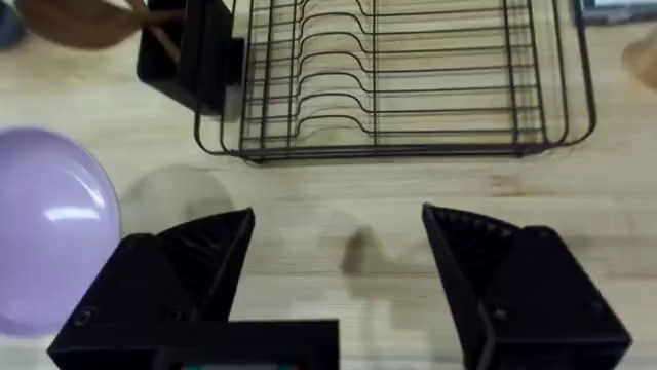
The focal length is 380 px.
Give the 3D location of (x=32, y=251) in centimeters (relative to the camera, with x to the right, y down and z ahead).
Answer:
(-28.0, 6.7, 34.9)

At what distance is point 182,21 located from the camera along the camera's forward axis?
16.90 inches

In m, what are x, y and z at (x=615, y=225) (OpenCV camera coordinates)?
(0.308, 0.050, 0.409)

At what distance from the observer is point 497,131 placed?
452 millimetres

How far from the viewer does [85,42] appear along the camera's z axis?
32.4 cm

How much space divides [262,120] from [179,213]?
0.17 m

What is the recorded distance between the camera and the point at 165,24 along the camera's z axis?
0.41 metres

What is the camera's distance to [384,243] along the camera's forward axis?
0.45 metres

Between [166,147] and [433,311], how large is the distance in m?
0.41

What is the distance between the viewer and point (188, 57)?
40.4 cm

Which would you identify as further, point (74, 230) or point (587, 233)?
point (587, 233)

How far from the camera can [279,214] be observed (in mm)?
473

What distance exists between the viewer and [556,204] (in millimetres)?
424

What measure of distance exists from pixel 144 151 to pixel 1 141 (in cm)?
20.9

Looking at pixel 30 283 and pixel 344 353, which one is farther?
pixel 344 353

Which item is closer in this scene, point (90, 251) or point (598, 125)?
point (90, 251)

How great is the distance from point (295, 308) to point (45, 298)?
24.5cm

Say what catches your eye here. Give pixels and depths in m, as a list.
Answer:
- plate [51, 226]: 0.350 m
- rack [390, 83]: 0.490 m
